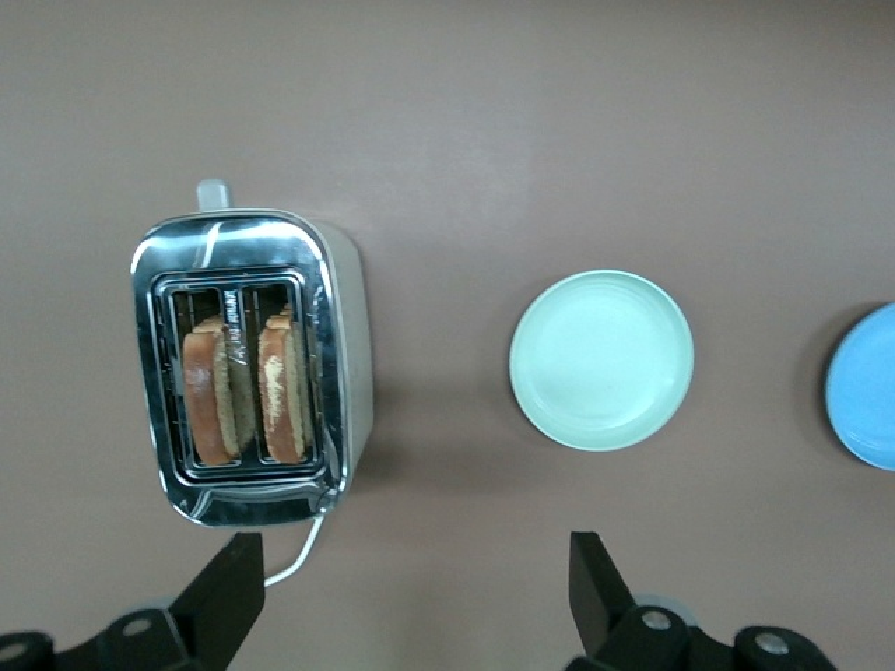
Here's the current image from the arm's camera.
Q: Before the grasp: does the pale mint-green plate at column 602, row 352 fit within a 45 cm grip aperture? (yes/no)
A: yes
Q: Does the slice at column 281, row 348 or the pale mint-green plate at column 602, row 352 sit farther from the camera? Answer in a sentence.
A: Measured from the camera, the farther of the slice at column 281, row 348 and the pale mint-green plate at column 602, row 352 is the pale mint-green plate.
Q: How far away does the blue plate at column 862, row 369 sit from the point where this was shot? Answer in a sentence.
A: From the lens, the blue plate at column 862, row 369 is about 60.5 cm away.
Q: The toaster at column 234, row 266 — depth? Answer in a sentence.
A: In this image, the depth of the toaster at column 234, row 266 is roughly 39.5 cm.
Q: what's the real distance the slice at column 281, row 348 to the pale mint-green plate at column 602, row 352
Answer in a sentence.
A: Taking depth into account, the slice at column 281, row 348 and the pale mint-green plate at column 602, row 352 are 36.0 cm apart.
